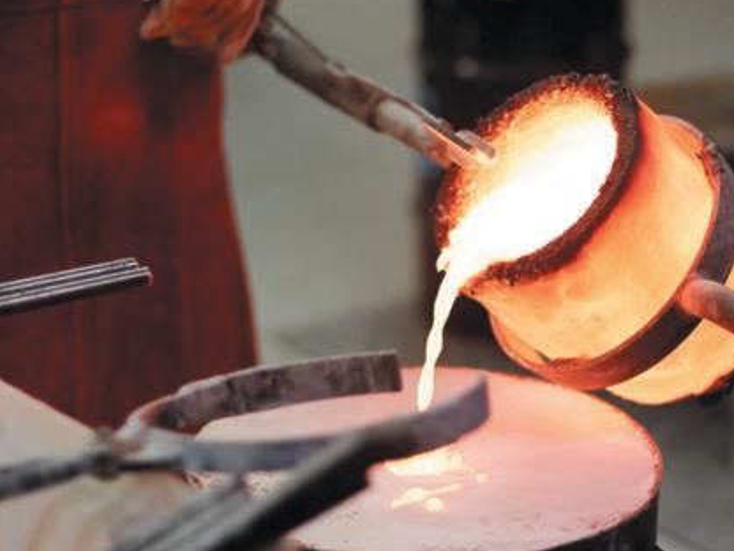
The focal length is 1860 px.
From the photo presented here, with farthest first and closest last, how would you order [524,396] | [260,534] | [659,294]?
[524,396]
[659,294]
[260,534]

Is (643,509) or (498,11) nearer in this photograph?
(643,509)

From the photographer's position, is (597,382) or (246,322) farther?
(246,322)

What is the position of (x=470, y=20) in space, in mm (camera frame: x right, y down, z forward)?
(218, -539, 3932)

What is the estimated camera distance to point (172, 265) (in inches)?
104

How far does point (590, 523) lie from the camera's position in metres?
1.67

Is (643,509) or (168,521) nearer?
(168,521)

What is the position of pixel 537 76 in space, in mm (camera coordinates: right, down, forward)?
(351, -409, 3831)

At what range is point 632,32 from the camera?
269 inches

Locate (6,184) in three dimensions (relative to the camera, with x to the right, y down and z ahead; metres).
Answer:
(-0.47, -0.12, 2.49)

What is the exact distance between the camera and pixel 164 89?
2.57m

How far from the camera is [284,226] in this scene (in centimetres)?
524

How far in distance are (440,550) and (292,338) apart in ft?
9.48

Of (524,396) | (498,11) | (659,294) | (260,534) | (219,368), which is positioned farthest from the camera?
(498,11)

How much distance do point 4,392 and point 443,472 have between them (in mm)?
495

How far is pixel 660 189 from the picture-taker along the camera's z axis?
1.66 metres

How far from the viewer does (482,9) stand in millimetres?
3917

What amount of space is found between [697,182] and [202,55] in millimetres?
963

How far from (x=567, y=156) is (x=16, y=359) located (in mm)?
974

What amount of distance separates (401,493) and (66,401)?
2.97 ft

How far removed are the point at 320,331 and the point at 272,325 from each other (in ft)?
0.41

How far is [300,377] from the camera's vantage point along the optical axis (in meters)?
1.50

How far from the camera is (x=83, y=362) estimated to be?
8.38 ft
